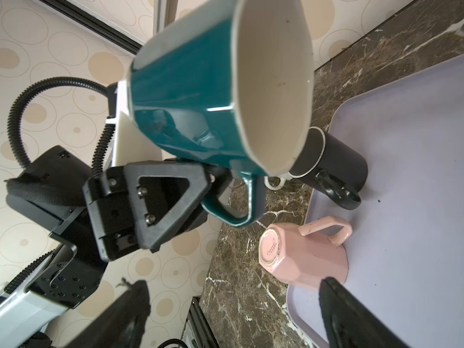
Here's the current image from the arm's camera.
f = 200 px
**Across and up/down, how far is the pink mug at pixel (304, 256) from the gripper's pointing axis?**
The in-plane displacement from the gripper axis to the pink mug at pixel (304, 256) amounts to 9.0 cm to the right and 11.4 cm down.

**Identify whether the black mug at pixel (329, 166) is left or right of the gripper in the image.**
The black mug at pixel (329, 166)? right.

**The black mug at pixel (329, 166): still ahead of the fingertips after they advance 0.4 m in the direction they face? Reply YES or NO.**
NO

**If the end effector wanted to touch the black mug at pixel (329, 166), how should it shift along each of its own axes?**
Measured from the fingertips in gripper coordinates, the black mug at pixel (329, 166) lies 13.3 cm to the right, 2.7 cm down and 18.9 cm forward.

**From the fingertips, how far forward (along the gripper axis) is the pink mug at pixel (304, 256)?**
Approximately 12.2 cm.

